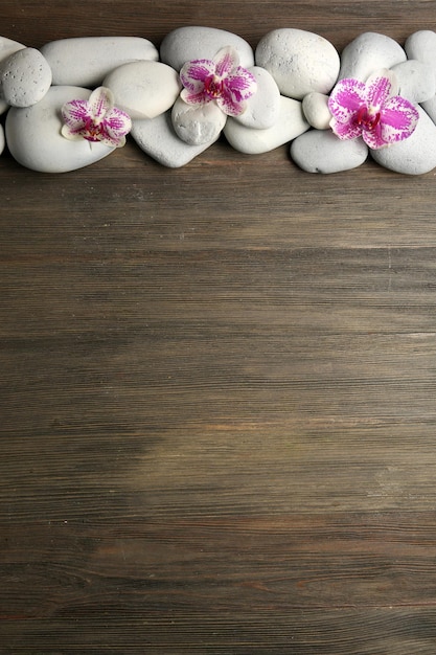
The actual length of the white stone @ x=93, y=58 is close to 90 millimetres.
Side to side, the width of the white stone @ x=93, y=58 is about 41 millimetres.
Between the white stone @ x=93, y=58 and the pink orchid flower @ x=371, y=110, the distance is 236 millimetres.
The estimated width of the pink orchid flower @ x=371, y=110 is 75 millimetres.
